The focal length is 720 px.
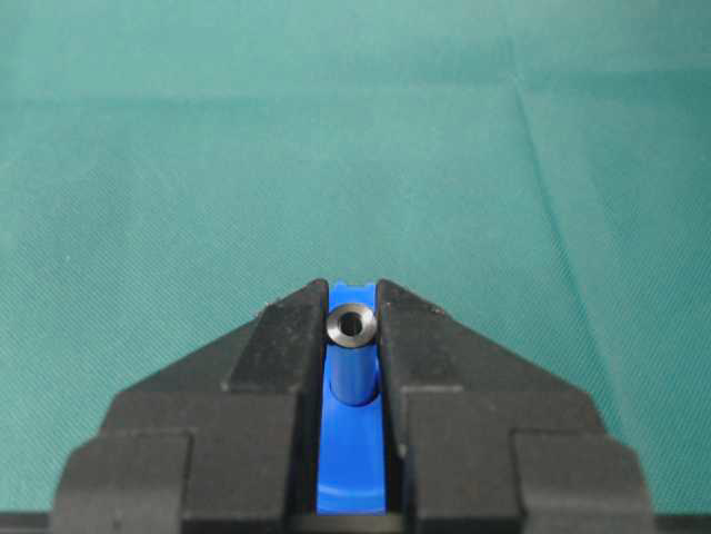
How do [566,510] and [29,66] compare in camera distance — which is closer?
[566,510]

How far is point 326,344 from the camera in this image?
14.5 cm

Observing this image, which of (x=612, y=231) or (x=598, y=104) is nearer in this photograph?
(x=612, y=231)

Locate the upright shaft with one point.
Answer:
(352, 356)

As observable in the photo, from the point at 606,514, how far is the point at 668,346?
190mm

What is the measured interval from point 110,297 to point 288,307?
0.465 feet

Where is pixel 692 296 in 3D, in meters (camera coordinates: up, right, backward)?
(-0.007, 0.124, -0.262)

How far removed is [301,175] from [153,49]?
3.82 inches

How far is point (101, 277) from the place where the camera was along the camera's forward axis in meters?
0.256

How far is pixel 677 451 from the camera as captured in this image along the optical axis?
0.230m

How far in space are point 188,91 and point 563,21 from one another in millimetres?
178

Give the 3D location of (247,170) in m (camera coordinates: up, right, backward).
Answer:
(0.042, -0.041, -0.285)

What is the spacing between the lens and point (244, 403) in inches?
3.63

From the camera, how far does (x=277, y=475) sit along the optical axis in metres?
0.082

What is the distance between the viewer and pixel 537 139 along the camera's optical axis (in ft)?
0.986

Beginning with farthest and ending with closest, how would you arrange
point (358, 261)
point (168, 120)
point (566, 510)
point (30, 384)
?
point (168, 120) > point (358, 261) > point (30, 384) > point (566, 510)

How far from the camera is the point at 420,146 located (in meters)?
0.296

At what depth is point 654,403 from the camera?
239mm
